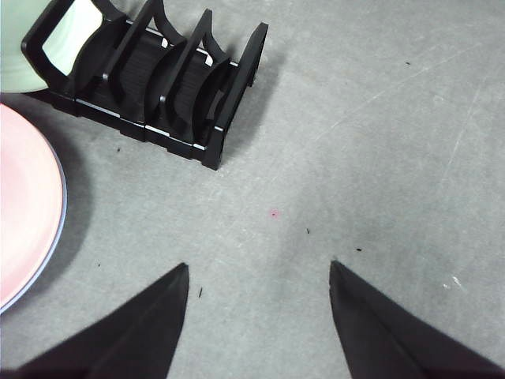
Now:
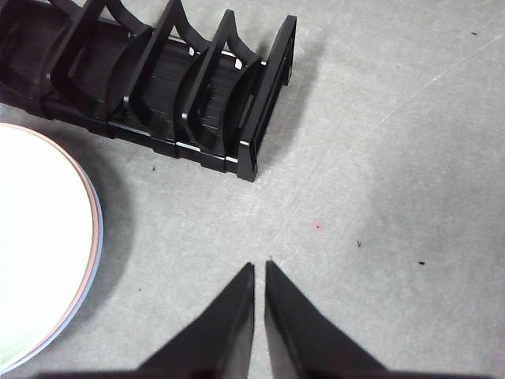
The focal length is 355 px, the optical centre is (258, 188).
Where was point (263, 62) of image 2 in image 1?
[233, 62]
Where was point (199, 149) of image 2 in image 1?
[168, 134]
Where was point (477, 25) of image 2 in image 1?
[410, 57]
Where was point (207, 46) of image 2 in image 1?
[181, 40]
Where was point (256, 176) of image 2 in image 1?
[220, 165]
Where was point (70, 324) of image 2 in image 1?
[22, 297]
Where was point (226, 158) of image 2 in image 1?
[194, 145]
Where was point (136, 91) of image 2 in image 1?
[115, 71]
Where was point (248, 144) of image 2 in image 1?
[222, 131]
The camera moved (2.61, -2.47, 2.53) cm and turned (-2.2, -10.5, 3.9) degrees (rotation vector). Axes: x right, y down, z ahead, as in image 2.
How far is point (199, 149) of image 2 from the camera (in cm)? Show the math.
In image 1: (168, 134)
Lens distortion: small
Without the rotation = (168, 134) rotated by (2.2, 10.5, -3.9) degrees = (231, 126)
Disparity in x = 231 − 199 = 32 px
Pixels from centre = 231 − 258 = -27 px
Depth = (focal length × move right − pixels from centre × move ahead) / disparity = (355 × 2.61 − (-27) × 2.53) / 32 = (926.55 − (-68.31)) / 32 = 994.86 / 32 = 31.1 cm
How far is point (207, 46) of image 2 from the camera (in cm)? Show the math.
In image 1: (181, 40)
Lens distortion: small
Without the rotation = (181, 40) rotated by (2.2, 10.5, -3.9) degrees = (236, 31)
Disparity in x = 236 − 207 = 29 px
Pixels from centre = 236 − 258 = -22 px
Depth = (focal length × move right − pixels from centre × move ahead) / disparity = (355 × 2.61 − (-22) × 2.53) / 29 = (926.55 − (-55.66)) / 29 = 982.21 / 29 = 33.9 cm
